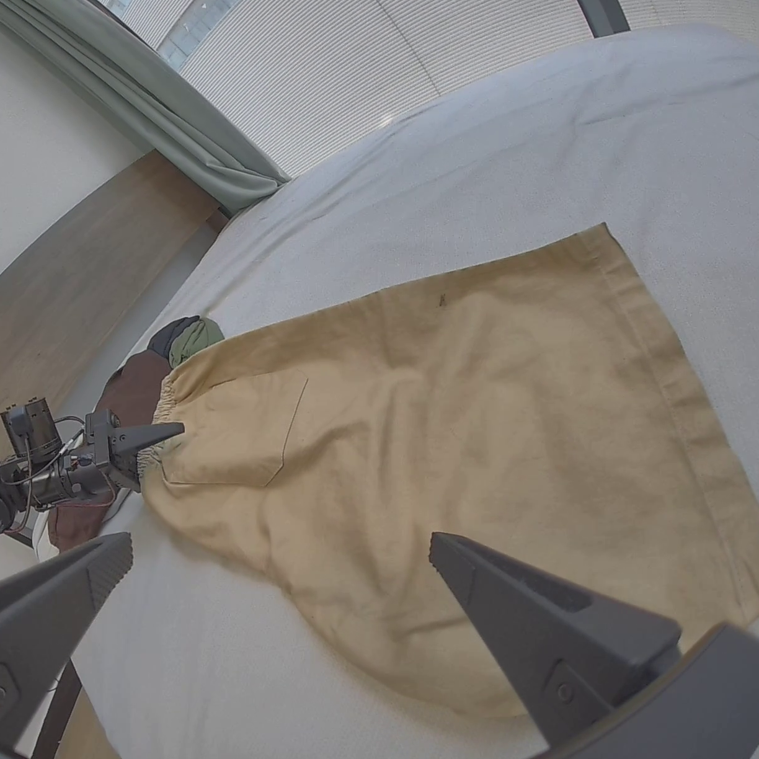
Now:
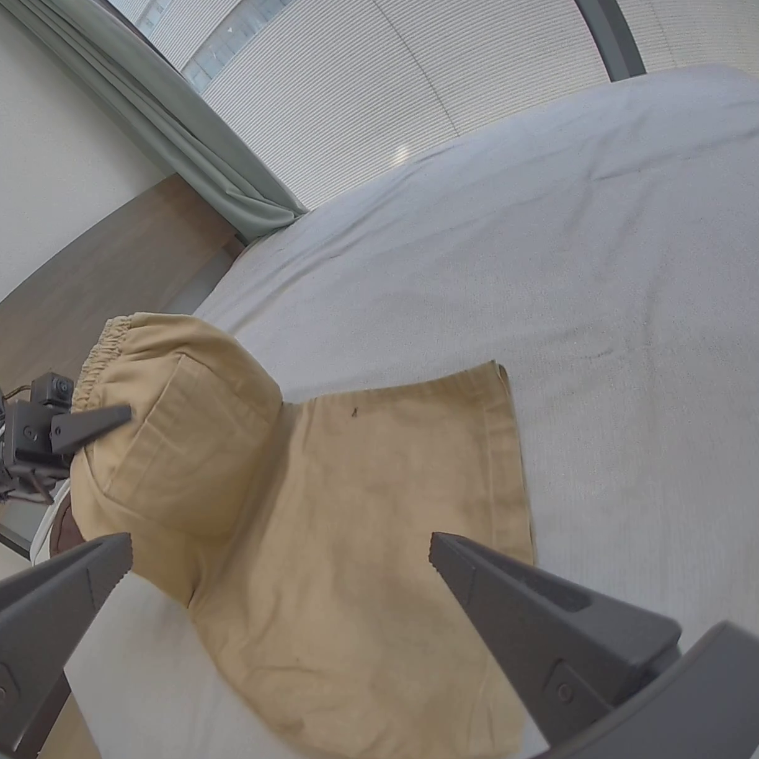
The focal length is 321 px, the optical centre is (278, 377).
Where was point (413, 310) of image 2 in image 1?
[398, 258]
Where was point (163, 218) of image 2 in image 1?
[143, 195]
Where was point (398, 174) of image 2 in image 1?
[380, 134]
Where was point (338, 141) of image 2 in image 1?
[318, 105]
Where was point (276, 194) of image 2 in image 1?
[258, 164]
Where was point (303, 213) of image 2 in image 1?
[286, 181]
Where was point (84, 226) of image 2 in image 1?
[64, 208]
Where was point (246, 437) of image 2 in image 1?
moved
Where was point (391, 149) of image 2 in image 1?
[374, 115]
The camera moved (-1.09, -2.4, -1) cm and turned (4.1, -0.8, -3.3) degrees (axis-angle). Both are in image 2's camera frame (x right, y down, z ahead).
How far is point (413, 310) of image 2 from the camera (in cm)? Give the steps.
Match in image 1: (398, 258)
Lens distortion: too large to triangulate
Estimated depth ≈ 35.1 cm
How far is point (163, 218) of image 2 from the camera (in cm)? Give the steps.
Match in image 1: (143, 195)
Lens distortion: too large to triangulate
Estimated depth ≈ 116.5 cm
